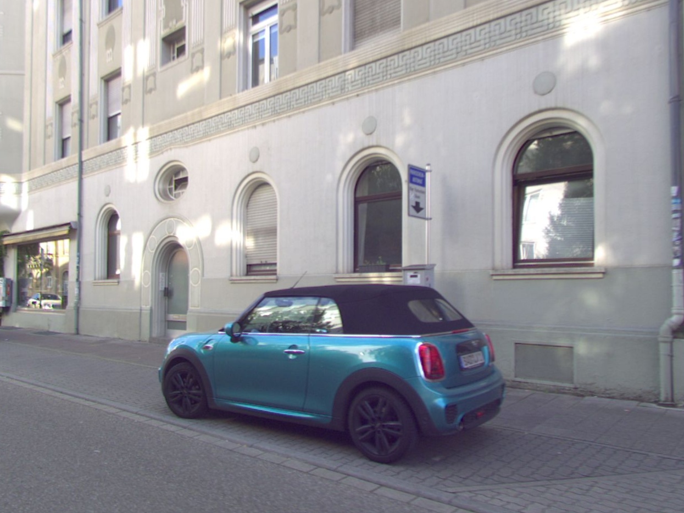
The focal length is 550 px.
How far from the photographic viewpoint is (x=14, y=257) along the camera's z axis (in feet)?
63.6

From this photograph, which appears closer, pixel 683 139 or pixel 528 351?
pixel 683 139

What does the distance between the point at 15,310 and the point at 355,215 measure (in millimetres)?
15409

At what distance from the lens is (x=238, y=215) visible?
460 inches

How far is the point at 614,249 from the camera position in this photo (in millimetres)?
7038

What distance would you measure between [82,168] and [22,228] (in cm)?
480

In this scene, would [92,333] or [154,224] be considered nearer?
[154,224]

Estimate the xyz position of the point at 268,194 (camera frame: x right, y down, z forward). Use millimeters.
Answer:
(-1545, -1265, 11411)

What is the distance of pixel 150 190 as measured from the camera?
13.7m

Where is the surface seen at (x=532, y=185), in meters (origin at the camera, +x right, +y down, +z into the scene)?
(2.81, -1.01, 8.37)

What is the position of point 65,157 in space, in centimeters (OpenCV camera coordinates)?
(-923, -322, 1789)

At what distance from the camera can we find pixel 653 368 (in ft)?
21.6

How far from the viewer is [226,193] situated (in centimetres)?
1183

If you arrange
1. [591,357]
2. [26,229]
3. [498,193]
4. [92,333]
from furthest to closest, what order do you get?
[26,229] → [92,333] → [498,193] → [591,357]

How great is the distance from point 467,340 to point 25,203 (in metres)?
18.9

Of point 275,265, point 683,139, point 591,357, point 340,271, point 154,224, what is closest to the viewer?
point 683,139

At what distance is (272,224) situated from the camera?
11.3m

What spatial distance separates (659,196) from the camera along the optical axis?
6.78 meters

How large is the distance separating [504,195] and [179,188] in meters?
9.66

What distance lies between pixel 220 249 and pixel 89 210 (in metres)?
6.31

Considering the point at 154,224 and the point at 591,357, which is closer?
the point at 591,357

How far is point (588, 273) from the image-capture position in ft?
23.5

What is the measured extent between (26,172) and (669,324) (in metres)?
19.7
